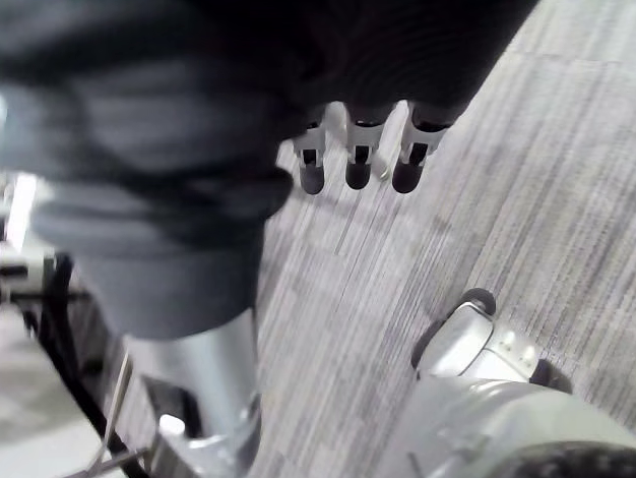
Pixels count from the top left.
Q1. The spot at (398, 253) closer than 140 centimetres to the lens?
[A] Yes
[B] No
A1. A

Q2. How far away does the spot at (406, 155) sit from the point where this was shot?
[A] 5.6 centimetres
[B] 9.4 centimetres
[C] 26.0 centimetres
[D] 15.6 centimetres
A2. D

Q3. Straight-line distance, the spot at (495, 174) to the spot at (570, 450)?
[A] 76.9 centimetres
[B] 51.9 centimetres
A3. B

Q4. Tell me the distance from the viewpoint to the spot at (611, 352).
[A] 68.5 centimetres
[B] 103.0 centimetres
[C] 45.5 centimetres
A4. C

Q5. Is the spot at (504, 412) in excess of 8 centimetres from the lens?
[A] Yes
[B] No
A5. A

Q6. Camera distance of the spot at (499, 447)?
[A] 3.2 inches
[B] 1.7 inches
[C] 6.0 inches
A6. C

